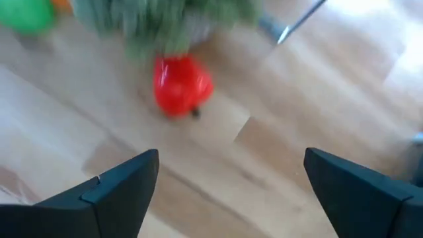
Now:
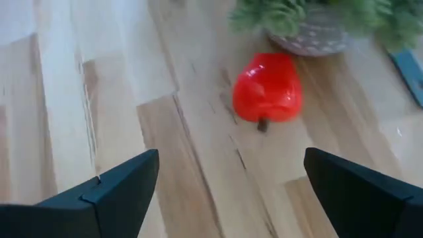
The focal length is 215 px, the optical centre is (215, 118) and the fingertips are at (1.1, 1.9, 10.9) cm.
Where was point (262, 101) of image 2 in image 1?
[185, 97]
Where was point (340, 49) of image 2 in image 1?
[213, 28]
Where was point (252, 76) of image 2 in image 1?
[164, 82]
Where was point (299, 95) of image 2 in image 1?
[207, 76]
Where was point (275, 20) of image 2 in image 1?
[175, 41]
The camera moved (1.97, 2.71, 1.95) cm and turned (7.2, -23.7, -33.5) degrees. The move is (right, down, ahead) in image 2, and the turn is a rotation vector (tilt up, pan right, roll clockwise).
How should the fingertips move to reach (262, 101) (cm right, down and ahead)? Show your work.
Match in image 1: (185, 97)
Lens distortion: small
With the camera's turn undone = (185, 97) rotated by (-7.2, 23.7, 33.5) degrees = (280, 135)
Parallax in y = 135 − 101 = 34 px
Pixels from centre = 135 − 118 = 17 px
Depth = (focal length × move down − pixels from centre × move ahead) / parallax = (215 × 2.71 − 17 × 1.95) / 34 = (582.65 − 33.15) / 34 = 549.5 / 34 = 16.2 cm
Right of the camera = (x − centre x) × depth / focal length = (262 − 215) × 16.2 / 215 = 3.5 cm
Down from the camera = (y − centre y) × depth / focal length = (101 − 118) × 16.2 / 215 = -1.3 cm
From the fingertips = (right, down, depth) − fingertips = (3.5, -1.3, 16.2) − (1.1, 1.9, 10.9) = (2.4, -3.2, 5.3) cm
Between the fingers? no
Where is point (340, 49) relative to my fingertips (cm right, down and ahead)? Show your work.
Match in image 1: (213, 28)
Lens distortion: small
With the camera's turn undone = (213, 28) rotated by (-7.2, 23.7, 33.5) degrees = (349, 90)
Parallax in y = 90 − 49 = 41 px
Pixels from centre = 90 − 118 = -28 px
Depth = (focal length × move down − pixels from centre × move ahead) / parallax = (215 × 2.71 − (-28) × 1.95) / 41 = (582.65 − (-54.6)) / 41 = 637.25 / 41 = 15.5 cm
Right of the camera = (x − centre x) × depth / focal length = (340 − 215) × 15.5 / 215 = 9.0 cm
Down from the camera = (y − centre y) × depth / focal length = (49 − 118) × 15.5 / 215 = -5.0 cm
From the fingertips = (right, down, depth) − fingertips = (9.0, -5.0, 15.5) − (1.1, 1.9, 10.9) = (7.9, -6.9, 4.6) cm
Between the fingers? no
